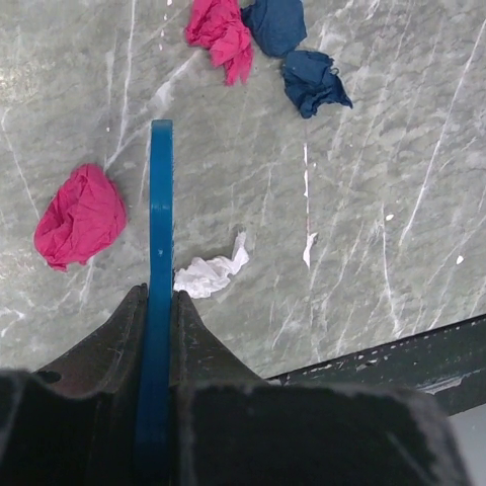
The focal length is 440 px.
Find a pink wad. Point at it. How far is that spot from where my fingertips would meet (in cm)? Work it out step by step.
Where the fingertips would meet: at (163, 297), depth ≈ 14.9 cm
Pink wad: at (216, 30), depth ≈ 29.0 cm
Ahead = object depth - fingertip depth = 29.0 - 14.9 = 14.1 cm
Right of the fingertips ≈ 2.9 cm
Down from the fingertips ≈ -16.1 cm
Straight-line distance = √(ahead² + right² + down²) = √(14.1² + 2.9² + (-16.1)²) = 21.6 cm
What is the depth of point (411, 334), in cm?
44.9
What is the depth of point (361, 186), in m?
0.38
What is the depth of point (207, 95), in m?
0.32
